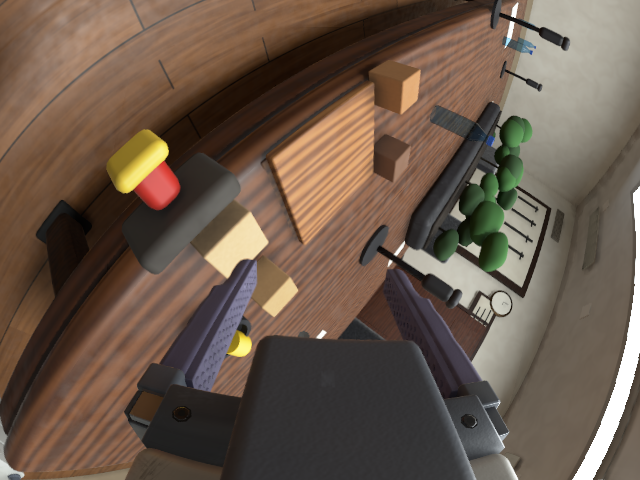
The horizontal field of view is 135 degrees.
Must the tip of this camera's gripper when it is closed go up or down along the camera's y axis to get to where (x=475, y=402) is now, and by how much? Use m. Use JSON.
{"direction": "down", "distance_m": 0.020}

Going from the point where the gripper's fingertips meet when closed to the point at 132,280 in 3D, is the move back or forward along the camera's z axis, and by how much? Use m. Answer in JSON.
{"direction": "forward", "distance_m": 0.113}

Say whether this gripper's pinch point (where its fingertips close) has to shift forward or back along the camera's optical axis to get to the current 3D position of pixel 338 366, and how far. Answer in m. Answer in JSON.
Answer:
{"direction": "back", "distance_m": 0.126}

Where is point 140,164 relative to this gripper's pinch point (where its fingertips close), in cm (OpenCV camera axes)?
(-12.5, -7.5, -1.2)

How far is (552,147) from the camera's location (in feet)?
13.18

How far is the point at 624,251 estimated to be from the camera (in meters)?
2.00

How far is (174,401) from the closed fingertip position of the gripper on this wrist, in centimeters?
12.4

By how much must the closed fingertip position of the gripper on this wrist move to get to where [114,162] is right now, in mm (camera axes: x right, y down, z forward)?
(-155, -81, -9)

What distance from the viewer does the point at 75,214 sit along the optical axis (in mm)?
685

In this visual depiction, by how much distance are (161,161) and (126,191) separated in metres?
0.03

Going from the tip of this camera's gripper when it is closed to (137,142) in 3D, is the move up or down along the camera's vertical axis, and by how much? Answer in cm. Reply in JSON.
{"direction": "up", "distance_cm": 9.6}

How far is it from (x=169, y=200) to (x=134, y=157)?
0.06 m

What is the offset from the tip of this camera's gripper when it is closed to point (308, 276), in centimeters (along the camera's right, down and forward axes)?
(-3.0, 7.1, 52.7)

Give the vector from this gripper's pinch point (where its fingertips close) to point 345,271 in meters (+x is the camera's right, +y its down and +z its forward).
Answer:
(0.087, 0.086, 0.766)

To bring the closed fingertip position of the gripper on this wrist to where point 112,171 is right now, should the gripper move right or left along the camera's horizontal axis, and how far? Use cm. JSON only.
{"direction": "left", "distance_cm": 15.2}

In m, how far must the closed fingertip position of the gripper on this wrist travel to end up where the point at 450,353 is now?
0.10

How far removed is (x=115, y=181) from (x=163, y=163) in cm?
4.8

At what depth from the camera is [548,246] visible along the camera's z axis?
4075 millimetres

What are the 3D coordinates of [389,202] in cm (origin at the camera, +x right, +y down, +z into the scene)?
(23.8, -12.8, 90.4)

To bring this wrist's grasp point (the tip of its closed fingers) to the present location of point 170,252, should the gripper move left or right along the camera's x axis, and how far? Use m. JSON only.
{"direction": "left", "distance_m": 0.131}
